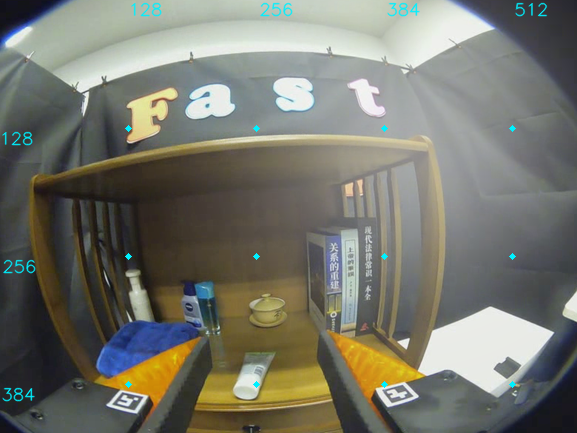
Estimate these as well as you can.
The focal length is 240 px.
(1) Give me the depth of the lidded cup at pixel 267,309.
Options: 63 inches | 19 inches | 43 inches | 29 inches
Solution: 19 inches
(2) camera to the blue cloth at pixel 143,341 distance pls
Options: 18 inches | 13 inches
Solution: 13 inches
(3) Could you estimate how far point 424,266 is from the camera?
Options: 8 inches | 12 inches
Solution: 12 inches
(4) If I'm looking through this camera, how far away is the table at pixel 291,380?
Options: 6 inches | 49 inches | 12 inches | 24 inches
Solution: 12 inches
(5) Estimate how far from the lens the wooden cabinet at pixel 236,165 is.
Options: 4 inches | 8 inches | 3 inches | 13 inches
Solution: 13 inches
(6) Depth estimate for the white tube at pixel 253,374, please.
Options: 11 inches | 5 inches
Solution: 11 inches
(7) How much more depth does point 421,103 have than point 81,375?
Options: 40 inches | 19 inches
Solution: 40 inches
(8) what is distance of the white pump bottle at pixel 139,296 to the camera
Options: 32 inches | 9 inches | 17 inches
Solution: 17 inches
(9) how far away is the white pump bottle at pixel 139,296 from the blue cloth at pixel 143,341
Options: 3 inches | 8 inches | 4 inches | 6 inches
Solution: 6 inches
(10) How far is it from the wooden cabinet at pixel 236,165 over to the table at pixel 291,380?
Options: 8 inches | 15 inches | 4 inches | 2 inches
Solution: 15 inches
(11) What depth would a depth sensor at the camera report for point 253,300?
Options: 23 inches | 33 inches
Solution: 23 inches
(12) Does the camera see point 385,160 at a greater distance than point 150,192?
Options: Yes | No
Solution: No
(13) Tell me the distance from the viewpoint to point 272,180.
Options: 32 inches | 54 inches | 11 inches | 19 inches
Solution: 19 inches
